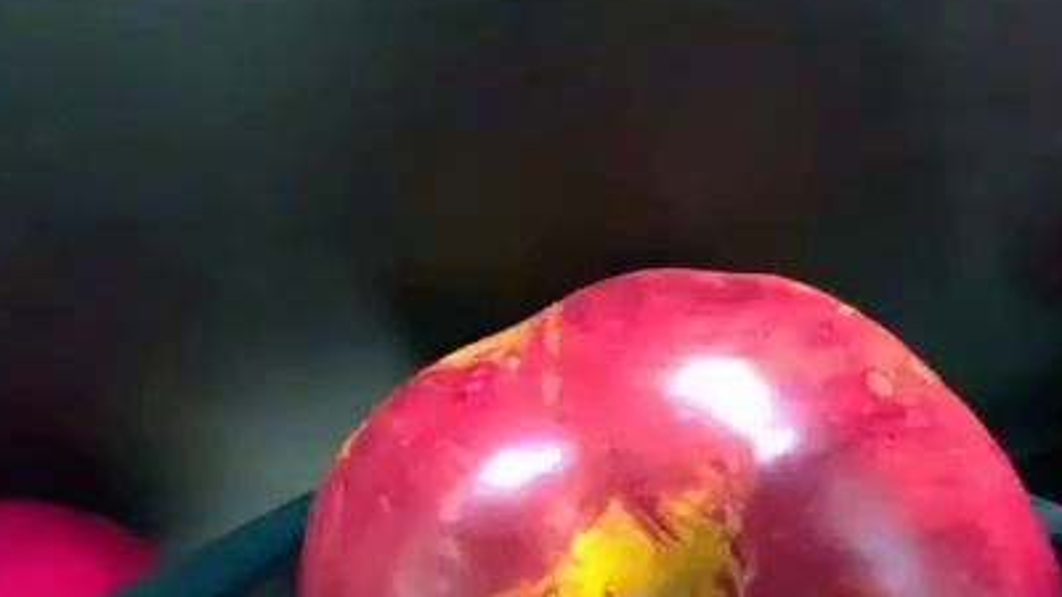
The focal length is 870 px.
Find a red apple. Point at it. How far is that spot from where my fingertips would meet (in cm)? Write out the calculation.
Where the fingertips would meet: pixel (689, 543), depth ≈ 10.9 cm
Red apple: pixel (691, 449), depth ≈ 7.0 cm
Forward = object depth − fingertip depth = 7.0 − 10.9 = -3.9 cm
Right of the fingertips ≈ -0.4 cm
Down from the fingertips ≈ -1.4 cm
Distance = √(forward² + right² + down²) = √((-3.9)² + (-0.4)² + (-1.4)²) = 4.2 cm
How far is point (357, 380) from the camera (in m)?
0.101
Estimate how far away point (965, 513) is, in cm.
7.0
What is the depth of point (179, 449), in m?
0.104
